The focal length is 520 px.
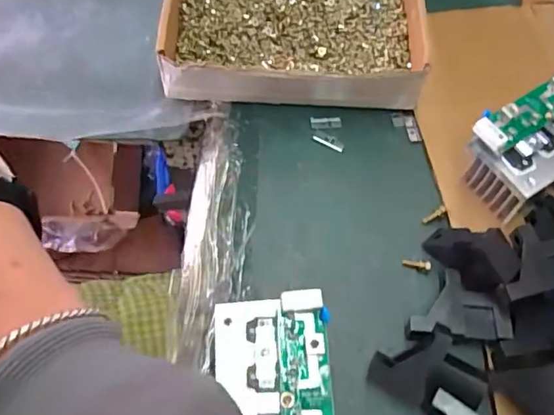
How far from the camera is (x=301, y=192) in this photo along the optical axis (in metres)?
0.39

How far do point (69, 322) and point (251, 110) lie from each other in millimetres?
254

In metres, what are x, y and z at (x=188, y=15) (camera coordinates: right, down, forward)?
(-0.077, -0.171, 0.442)

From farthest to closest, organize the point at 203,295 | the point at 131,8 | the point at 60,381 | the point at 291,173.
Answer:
the point at 131,8 → the point at 291,173 → the point at 203,295 → the point at 60,381

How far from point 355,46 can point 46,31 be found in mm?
285

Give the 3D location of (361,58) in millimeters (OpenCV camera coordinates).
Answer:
(73, -130, 428)

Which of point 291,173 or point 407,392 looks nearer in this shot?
point 407,392

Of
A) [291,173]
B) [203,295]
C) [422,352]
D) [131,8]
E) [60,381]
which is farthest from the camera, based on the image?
[131,8]

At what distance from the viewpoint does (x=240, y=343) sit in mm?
300

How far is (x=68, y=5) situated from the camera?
484 mm

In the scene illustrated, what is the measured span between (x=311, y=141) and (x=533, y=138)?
0.539 ft

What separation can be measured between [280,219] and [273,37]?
16.9 cm

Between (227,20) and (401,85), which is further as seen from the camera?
(227,20)

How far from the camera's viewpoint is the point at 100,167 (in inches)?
31.16

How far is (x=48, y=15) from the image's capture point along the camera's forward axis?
0.48 metres

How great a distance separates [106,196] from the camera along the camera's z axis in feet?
2.61

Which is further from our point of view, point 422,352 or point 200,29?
point 200,29

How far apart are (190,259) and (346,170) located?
13.6 centimetres

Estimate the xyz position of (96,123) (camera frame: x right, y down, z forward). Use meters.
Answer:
(-0.146, -0.070, 0.423)

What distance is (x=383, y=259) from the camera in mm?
372

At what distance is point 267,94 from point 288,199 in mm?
89

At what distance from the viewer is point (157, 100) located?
0.43m

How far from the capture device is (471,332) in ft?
1.09
